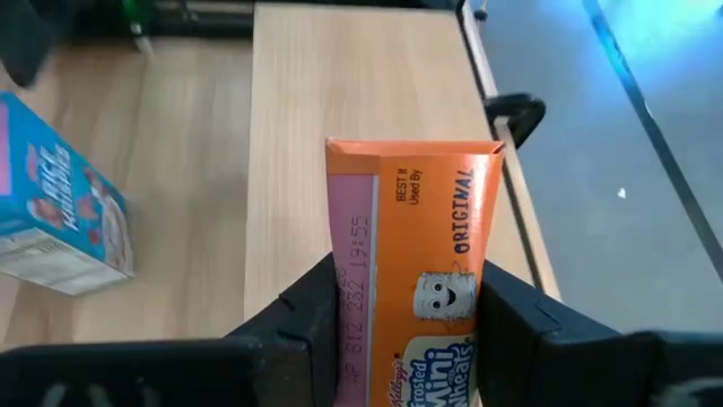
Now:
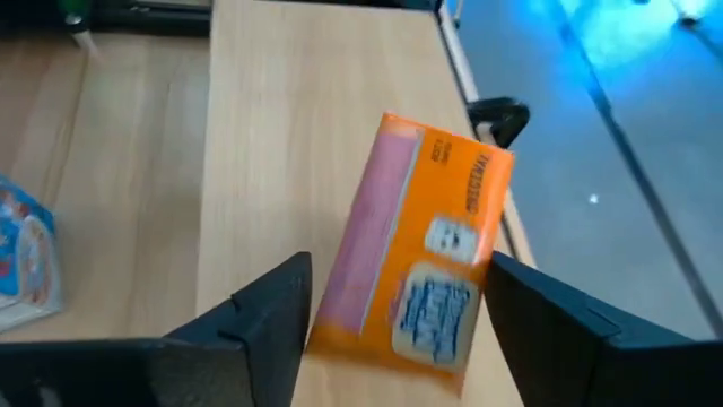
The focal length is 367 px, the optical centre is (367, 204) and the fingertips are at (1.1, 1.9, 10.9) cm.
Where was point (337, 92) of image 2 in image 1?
[363, 92]
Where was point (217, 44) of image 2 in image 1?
[258, 51]
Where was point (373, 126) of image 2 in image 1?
[395, 124]
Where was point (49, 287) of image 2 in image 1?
[125, 256]
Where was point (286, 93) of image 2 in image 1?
[318, 94]
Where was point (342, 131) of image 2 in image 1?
[368, 129]
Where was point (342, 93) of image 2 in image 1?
[368, 93]
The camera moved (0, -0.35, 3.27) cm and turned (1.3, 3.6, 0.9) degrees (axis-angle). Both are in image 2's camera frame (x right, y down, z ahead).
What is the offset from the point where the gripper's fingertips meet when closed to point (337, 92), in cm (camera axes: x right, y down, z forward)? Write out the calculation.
In image 1: (363, 92)
Lens distortion: small
Corrected for the turn = (363, 92) rotated by (-1.3, -3.6, -0.9) degrees = (338, 101)
Shift in y = 101 − 92 = 9 px, too small to triangulate
Depth by eye ≈ 28.1 cm
Right of the camera = (x − centre x) × depth / focal length = (337 − 367) × 28.1 / 367 = -2.3 cm
Down from the camera = (y − centre y) × depth / focal length = (92 − 204) × 28.1 / 367 = -8.6 cm
From the fingertips = (right, down, depth) − fingertips = (-2.3, -8.6, 28.1) − (1.1, 1.9, 10.9) = (-3.4, -10.5, 17.2) cm
If I closed now, would that point be between the fingertips? no
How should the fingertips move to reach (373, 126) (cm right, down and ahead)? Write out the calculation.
In image 1: (395, 124)
Lens distortion: small
Corrected for the turn = (395, 124) rotated by (-1.3, -3.6, -0.9) degrees = (371, 133)
Shift in y = 133 − 126 = 7 px, too small to triangulate
Depth by eye ≈ 27.2 cm
Right of the camera = (x − centre x) × depth / focal length = (373 − 367) × 27.2 / 367 = 0.4 cm
Down from the camera = (y − centre y) × depth / focal length = (126 − 204) × 27.2 / 367 = -5.8 cm
From the fingertips = (right, down, depth) − fingertips = (0.4, -5.8, 27.2) − (1.1, 1.9, 10.9) = (-0.7, -7.7, 16.3) cm
If I closed now, would that point be between the fingertips? no
